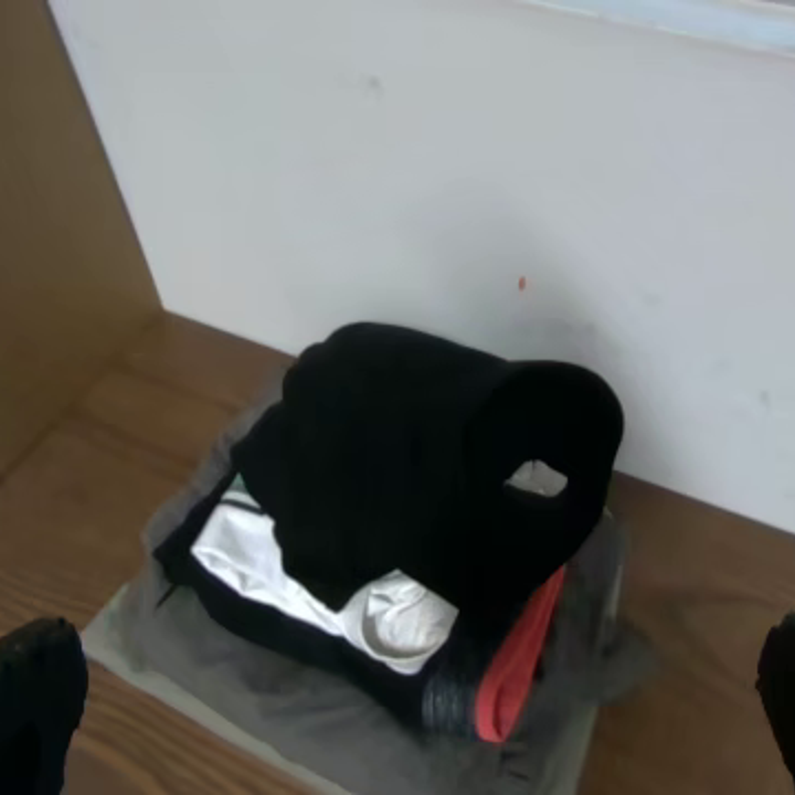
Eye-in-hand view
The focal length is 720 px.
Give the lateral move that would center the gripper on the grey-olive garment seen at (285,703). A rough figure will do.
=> left by 9 cm
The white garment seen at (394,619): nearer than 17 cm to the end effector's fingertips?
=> no
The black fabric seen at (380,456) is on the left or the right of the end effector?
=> left
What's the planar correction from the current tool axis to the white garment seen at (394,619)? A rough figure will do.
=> left by 2 cm; down by 24 cm
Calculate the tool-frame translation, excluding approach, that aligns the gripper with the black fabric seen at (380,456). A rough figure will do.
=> left by 3 cm; down by 16 cm
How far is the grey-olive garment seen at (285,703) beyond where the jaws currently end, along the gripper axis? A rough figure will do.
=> about 24 cm
